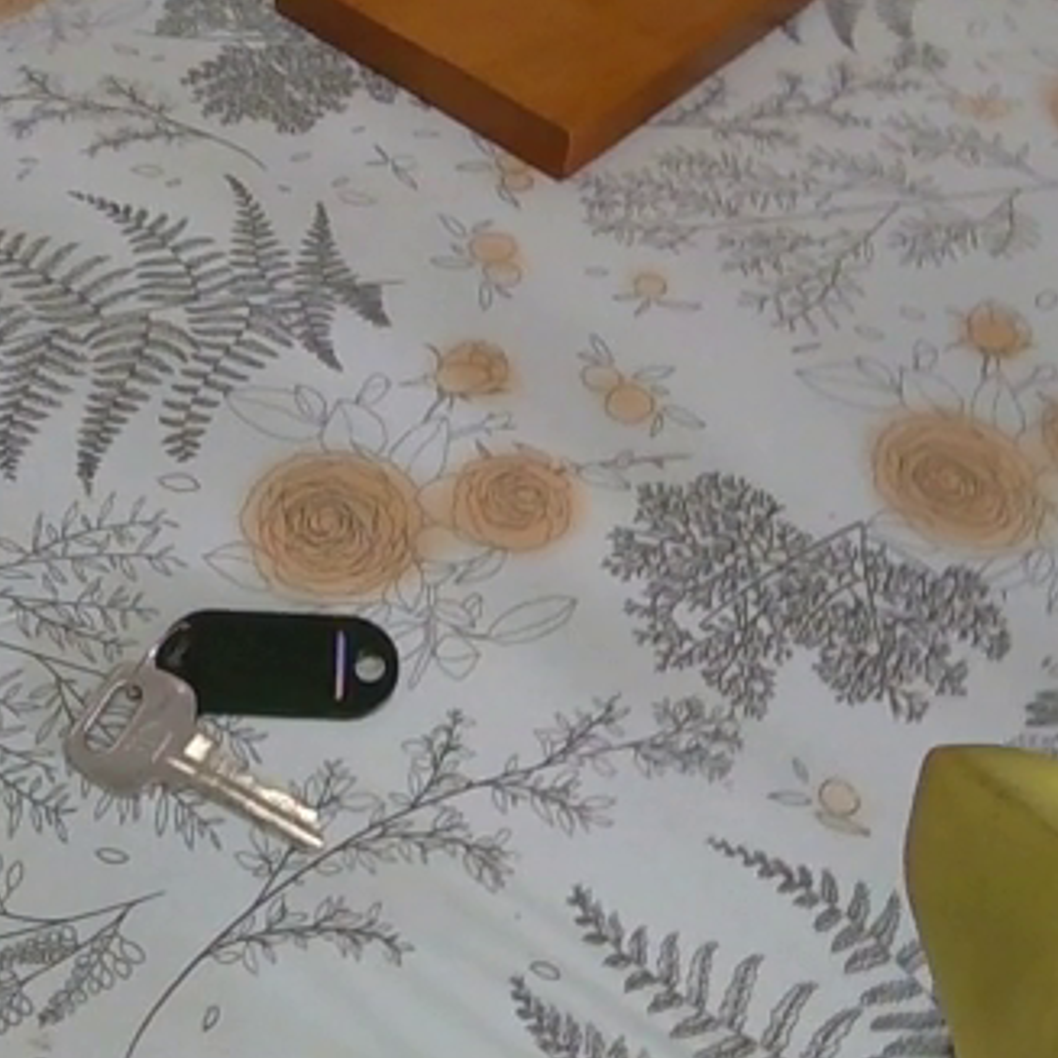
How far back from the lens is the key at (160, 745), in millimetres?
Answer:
241 millimetres
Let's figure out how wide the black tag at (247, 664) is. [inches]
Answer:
0.8 inches
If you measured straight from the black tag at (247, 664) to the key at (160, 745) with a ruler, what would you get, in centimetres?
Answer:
2.4 centimetres
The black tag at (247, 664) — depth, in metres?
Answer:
0.254 metres
